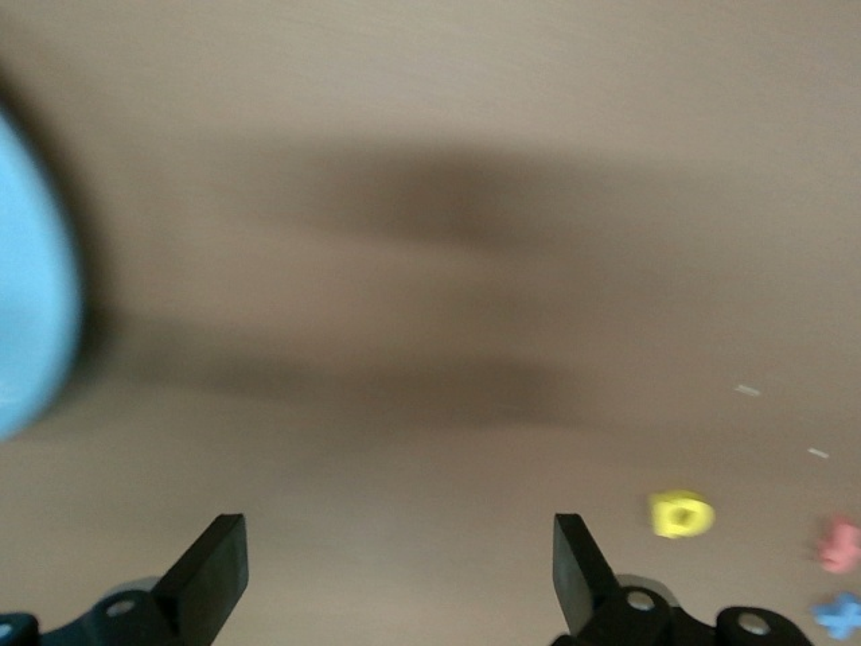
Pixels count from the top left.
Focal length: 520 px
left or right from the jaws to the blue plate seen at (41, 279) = left
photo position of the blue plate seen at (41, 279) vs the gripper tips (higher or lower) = higher
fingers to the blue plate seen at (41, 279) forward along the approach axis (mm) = 45
